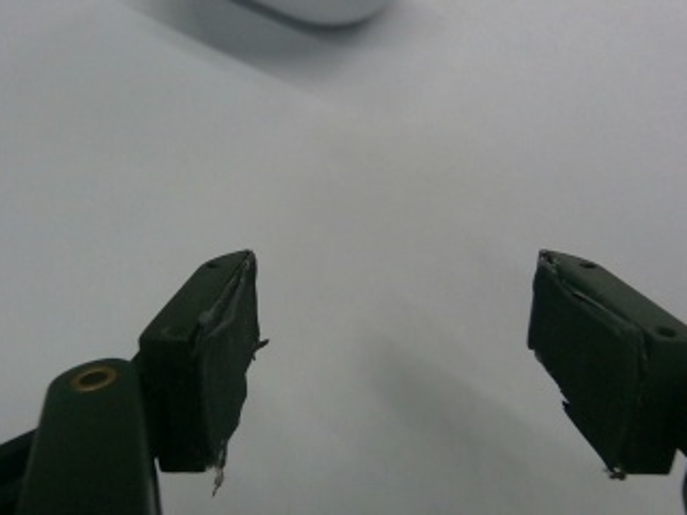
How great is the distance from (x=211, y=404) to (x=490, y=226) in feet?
0.43

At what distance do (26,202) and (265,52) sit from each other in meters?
0.12

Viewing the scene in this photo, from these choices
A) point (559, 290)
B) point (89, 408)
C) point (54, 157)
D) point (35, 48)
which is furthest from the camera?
point (35, 48)

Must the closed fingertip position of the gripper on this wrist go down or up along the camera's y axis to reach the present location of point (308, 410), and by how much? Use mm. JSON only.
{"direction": "down", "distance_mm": 39}

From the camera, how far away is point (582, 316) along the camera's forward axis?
81 millimetres

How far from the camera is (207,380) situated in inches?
2.76

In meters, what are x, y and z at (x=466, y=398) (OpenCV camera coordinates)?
(0.038, 0.043, 0.142)

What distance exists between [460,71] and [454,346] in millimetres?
134

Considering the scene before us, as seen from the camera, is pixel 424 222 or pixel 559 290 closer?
pixel 559 290

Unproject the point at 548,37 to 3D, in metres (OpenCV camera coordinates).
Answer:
(0.102, -0.110, 0.228)

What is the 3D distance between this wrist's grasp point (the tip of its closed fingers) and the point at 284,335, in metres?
0.05

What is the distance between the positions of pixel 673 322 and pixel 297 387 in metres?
0.10

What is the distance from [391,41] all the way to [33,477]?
0.737ft

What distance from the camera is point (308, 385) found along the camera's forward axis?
0.472 feet

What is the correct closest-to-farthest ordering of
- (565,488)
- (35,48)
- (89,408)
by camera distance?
(89,408), (565,488), (35,48)

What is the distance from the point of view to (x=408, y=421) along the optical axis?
13.8 centimetres

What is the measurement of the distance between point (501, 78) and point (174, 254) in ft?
0.53

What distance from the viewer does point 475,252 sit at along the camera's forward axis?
167mm

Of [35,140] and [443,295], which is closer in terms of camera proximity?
[443,295]

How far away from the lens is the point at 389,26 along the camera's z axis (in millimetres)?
231

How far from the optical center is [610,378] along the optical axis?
7.3cm

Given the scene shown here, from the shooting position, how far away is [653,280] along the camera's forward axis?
16.2cm

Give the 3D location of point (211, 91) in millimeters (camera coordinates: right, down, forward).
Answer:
(-58, -74, 208)

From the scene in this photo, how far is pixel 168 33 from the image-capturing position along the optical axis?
8.99 inches

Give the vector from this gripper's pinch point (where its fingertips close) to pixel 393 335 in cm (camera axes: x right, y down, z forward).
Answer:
(0.5, 1.9, 3.9)

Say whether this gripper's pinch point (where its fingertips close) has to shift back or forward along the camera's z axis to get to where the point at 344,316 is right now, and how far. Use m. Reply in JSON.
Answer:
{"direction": "forward", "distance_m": 0.043}

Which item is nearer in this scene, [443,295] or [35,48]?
[443,295]
